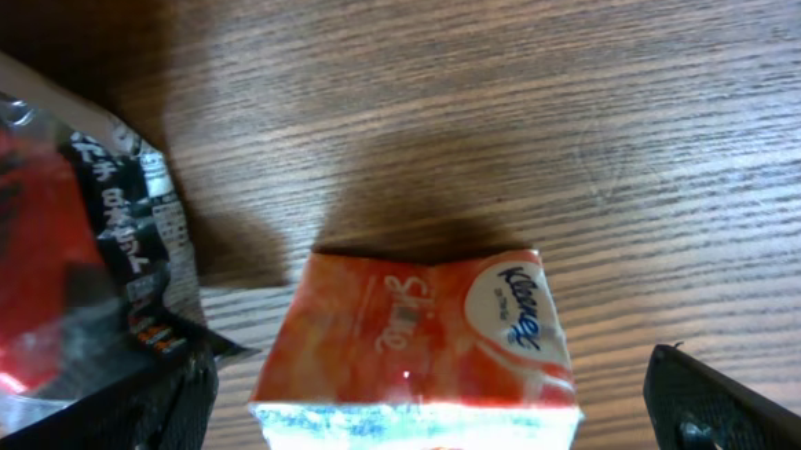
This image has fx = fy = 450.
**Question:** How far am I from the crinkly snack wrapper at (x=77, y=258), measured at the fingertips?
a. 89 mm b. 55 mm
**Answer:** a.

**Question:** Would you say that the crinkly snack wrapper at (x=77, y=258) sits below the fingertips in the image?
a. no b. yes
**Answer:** a.

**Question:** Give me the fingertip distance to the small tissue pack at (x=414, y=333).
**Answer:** 18 mm

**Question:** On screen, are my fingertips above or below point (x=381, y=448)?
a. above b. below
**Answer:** a.

